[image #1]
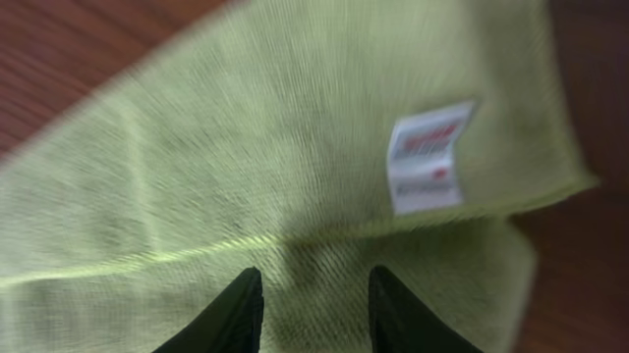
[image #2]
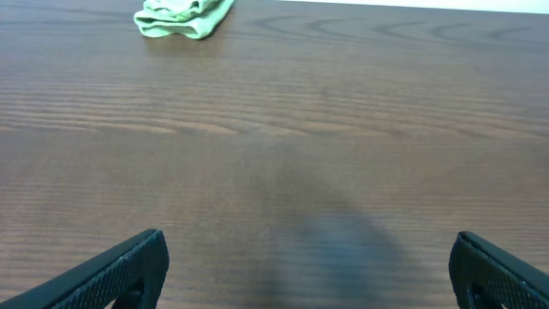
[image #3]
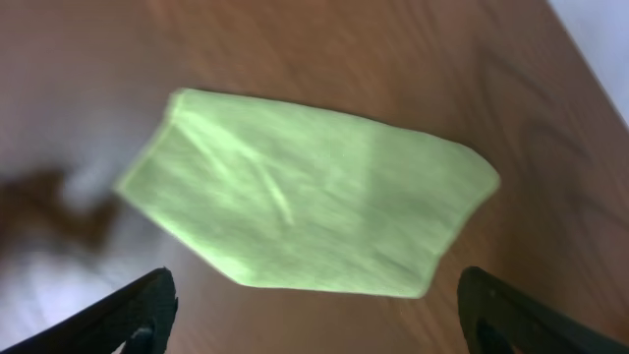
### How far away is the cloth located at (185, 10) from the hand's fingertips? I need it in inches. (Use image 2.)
The distance separating the cloth located at (185, 10) from the fingertips is 16.9 in.

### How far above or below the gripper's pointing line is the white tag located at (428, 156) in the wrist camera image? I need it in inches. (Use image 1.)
The gripper's vertical error to the white tag located at (428, 156), expressed in its own frame, is 1.0 in up.

